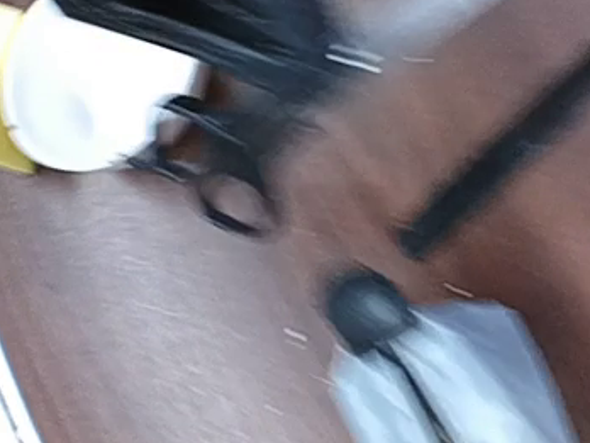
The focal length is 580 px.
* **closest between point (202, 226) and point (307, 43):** point (307, 43)
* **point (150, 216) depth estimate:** 330 millimetres
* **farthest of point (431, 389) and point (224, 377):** point (224, 377)
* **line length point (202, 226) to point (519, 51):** 206 millimetres
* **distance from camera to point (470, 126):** 301 millimetres
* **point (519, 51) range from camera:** 300 millimetres
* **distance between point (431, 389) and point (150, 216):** 199 millimetres
